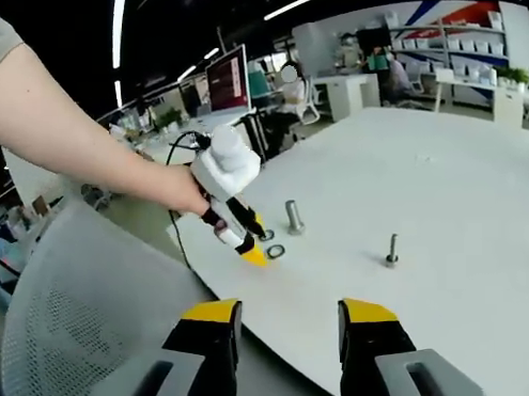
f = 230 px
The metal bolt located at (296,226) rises sixty millimetres from the table.
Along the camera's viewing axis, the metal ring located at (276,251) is three hundred ninety-eight millimetres out.
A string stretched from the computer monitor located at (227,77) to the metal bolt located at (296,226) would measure six hundred seventy-six millimetres.
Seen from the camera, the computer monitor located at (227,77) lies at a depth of seven hundred sixty-four millimetres.
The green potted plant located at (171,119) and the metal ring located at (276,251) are three thousand three hundred thirty-three millimetres apart.
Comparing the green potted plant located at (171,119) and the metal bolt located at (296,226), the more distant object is the green potted plant.
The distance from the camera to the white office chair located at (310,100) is two thousand seven hundred ten millimetres.
